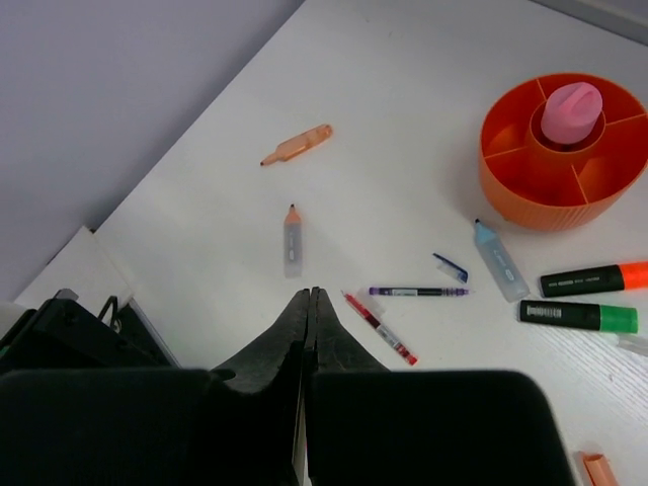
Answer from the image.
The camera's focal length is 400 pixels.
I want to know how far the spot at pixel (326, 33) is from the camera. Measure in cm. 63.8cm
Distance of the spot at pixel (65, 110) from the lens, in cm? 55.1cm
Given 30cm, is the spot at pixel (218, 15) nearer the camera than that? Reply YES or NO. NO
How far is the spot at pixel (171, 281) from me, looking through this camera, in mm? 593mm
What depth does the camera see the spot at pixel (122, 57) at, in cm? 55.7cm
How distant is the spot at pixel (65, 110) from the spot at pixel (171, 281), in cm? 27.9cm
